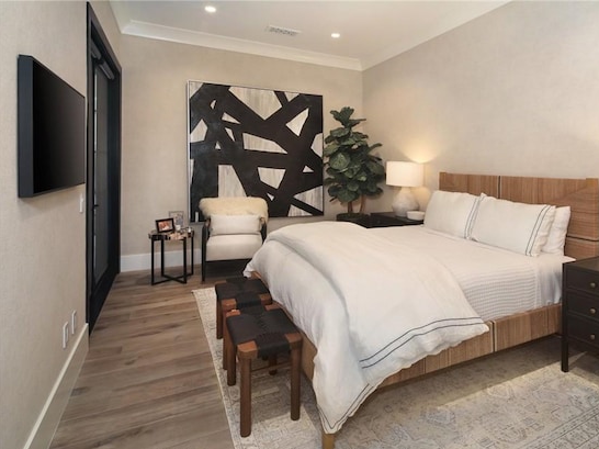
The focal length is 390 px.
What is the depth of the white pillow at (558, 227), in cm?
293.9
